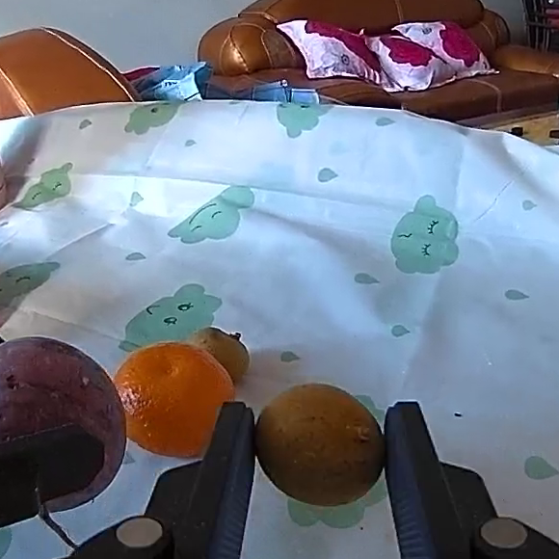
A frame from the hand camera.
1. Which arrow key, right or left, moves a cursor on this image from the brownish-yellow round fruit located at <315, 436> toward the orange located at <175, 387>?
left
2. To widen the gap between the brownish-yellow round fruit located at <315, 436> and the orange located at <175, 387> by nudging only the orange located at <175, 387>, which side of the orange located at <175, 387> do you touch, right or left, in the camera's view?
right
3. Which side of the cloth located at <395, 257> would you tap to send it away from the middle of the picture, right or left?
left
